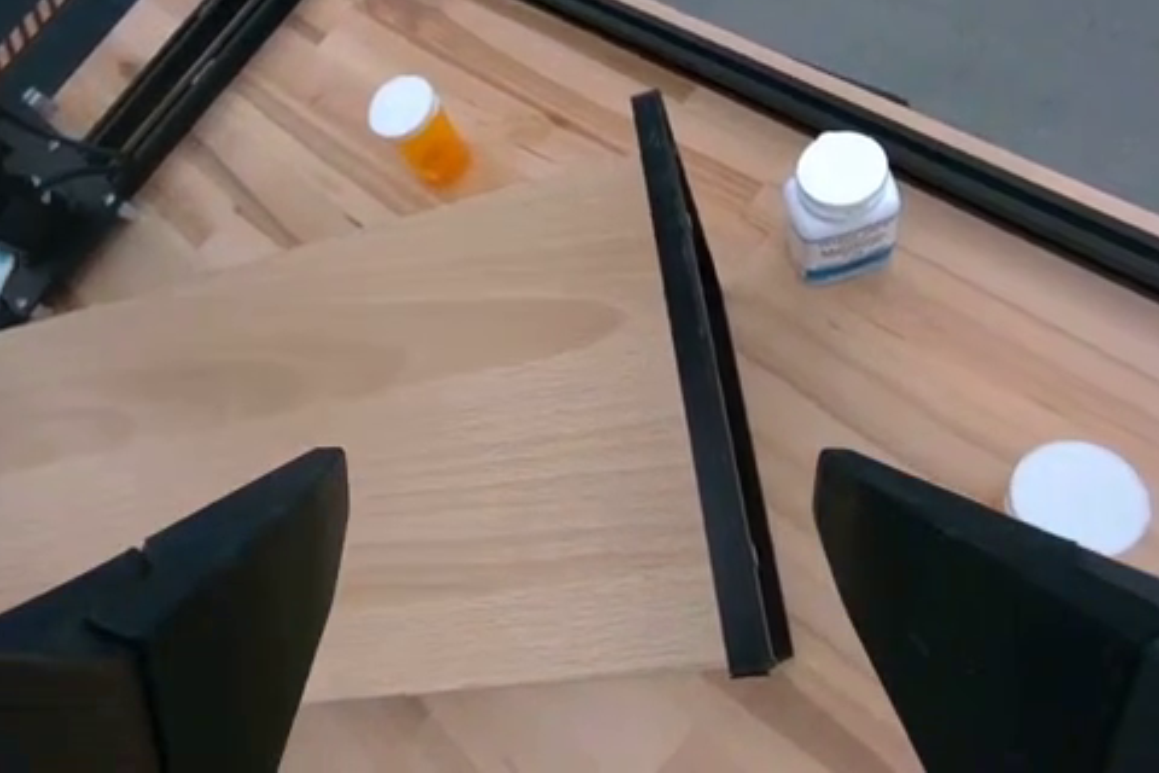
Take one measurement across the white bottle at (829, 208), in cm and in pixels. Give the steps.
Real span ≈ 4.9 cm
Edge pixels: (789, 212), (899, 202)
Apparent span = √((899 − 789)² + (212 − 202)²) = 110 px
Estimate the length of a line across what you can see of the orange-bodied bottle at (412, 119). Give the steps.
Real span ≈ 7.6 cm
Edge pixels: (380, 87), (464, 171)
Apparent span = √((464 − 380)² + (171 − 87)²) = 119 px
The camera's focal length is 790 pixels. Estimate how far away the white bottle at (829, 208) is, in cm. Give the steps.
Depth = focal length × real span ÷ apparent span = 790 × 4.9 ÷ 110 = 35.2 cm
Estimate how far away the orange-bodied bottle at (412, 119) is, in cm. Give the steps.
Depth = focal length × real span ÷ apparent span = 790 × 7.6 ÷ 119 = 50.5 cm
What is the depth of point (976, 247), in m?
0.40
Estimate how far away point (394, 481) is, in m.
0.31
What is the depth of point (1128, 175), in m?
1.16
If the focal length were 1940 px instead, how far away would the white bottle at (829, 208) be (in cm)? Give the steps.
Depth = focal length × real span ÷ apparent span = 1940 × 4.9 ÷ 110 = 86.4 cm
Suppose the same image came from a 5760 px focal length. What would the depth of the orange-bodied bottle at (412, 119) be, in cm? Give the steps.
Depth = focal length × real span ÷ apparent span = 5760 × 7.6 ÷ 119 = 367.9 cm
